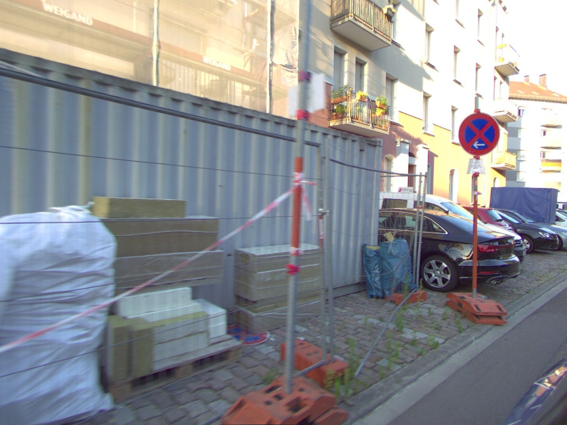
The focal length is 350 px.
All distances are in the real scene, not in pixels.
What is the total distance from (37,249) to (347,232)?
14.7ft

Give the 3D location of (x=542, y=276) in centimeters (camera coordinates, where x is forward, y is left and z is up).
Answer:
(818, -573, -136)

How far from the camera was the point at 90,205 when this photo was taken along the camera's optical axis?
10.0 feet

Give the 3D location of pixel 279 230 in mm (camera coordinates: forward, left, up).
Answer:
(4716, 62, -228)

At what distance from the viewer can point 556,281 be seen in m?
7.60

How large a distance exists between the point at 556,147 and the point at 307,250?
58.9 m

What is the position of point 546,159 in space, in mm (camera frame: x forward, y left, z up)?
(48743, -34775, 6807)

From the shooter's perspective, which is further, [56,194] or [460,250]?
[460,250]

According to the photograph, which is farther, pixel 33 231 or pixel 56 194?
pixel 56 194

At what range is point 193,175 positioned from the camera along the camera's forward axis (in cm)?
383

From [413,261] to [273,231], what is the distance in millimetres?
2406

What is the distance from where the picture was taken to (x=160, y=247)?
10.0ft

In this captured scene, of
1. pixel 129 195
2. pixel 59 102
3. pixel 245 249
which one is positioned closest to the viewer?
pixel 59 102

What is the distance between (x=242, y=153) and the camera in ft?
13.8

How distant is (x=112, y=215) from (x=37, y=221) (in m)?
0.64

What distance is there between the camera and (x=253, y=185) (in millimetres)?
4356

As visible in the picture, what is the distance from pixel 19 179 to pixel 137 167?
3.16ft

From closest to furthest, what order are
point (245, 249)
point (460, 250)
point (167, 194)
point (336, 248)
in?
point (167, 194), point (245, 249), point (336, 248), point (460, 250)

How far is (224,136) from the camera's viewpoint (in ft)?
13.2

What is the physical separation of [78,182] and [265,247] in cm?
224

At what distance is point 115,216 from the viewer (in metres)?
2.84

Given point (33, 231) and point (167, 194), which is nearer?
point (33, 231)

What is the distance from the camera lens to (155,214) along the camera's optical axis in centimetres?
306
